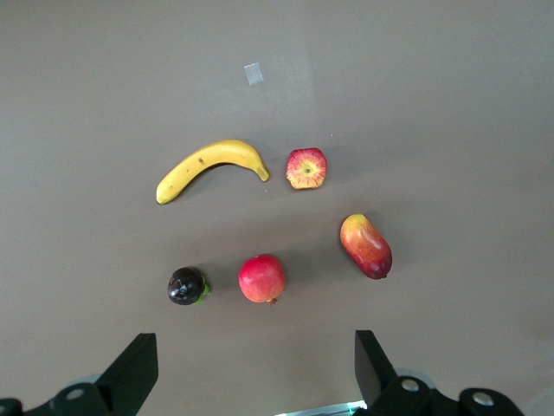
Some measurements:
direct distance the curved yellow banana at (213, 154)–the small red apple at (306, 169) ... 148 mm
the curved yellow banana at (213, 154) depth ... 526 mm
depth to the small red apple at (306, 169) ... 512 mm
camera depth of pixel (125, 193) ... 571 mm
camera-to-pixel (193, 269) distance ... 601 mm
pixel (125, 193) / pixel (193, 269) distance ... 176 mm
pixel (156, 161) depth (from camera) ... 561 mm
